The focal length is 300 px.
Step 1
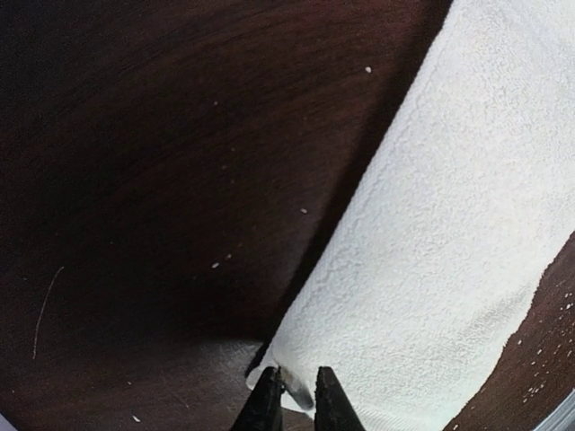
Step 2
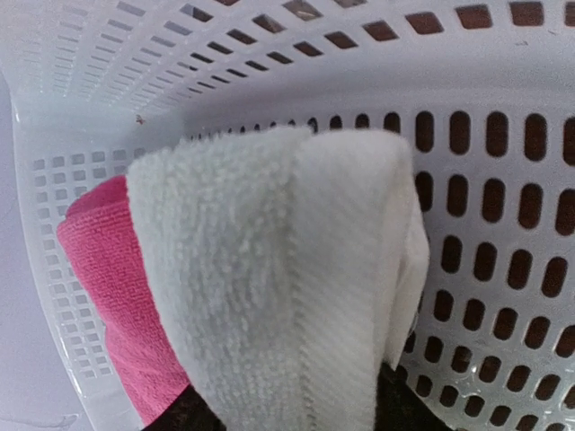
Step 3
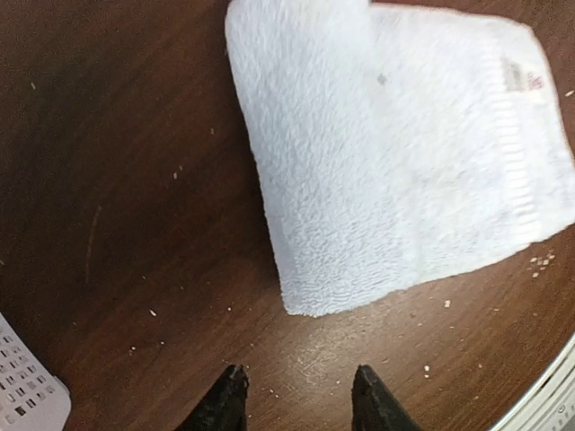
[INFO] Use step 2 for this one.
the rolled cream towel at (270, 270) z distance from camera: 49 mm
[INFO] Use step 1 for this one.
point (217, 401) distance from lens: 111 mm
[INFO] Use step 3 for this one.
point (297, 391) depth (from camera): 184 mm
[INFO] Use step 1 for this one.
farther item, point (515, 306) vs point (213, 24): point (515, 306)
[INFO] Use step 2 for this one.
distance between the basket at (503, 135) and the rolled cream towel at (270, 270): 58 mm
